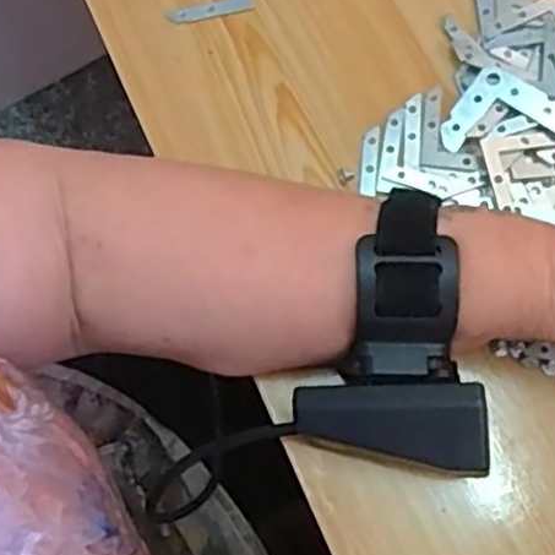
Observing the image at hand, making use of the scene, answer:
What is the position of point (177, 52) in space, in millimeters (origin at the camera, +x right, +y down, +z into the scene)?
(-50, -112, 379)

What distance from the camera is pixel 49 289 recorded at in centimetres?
28.8

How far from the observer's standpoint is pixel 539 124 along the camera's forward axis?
34.5cm

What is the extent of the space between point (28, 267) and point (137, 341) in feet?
0.17

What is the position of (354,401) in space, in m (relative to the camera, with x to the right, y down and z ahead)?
(0.028, 0.044, 0.286)

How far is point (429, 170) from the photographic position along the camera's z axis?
348 mm

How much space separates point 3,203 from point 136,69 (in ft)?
0.43

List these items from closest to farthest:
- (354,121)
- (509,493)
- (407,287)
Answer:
(407,287) → (509,493) → (354,121)

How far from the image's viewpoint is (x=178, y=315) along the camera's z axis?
0.961 feet

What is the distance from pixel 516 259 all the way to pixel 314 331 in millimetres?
77

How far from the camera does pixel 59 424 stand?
0.23 meters

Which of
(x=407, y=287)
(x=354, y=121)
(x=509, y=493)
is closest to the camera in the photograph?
(x=407, y=287)

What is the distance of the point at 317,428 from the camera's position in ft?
0.96

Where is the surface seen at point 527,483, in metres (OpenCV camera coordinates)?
(0.098, 0.080, 0.312)

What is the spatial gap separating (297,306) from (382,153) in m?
0.10

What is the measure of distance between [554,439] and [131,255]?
0.597ft

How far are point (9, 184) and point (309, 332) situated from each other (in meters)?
0.12

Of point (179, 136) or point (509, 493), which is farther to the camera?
point (179, 136)

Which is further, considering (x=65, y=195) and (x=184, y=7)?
(x=184, y=7)

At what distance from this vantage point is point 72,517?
0.22m

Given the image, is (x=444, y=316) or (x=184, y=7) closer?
(x=444, y=316)

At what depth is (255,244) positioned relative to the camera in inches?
11.05

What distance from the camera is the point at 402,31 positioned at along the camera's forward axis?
0.37 metres
